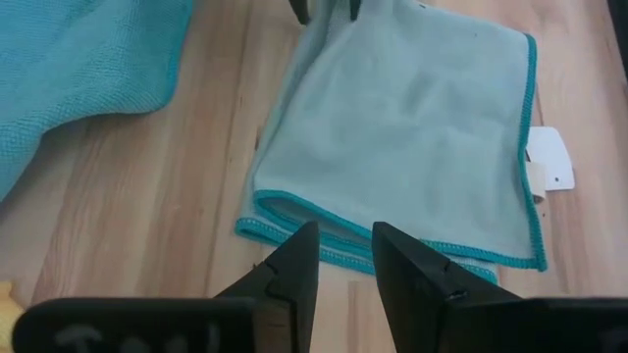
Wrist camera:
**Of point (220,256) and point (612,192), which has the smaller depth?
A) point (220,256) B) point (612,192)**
A

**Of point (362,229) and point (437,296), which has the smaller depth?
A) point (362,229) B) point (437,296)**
B

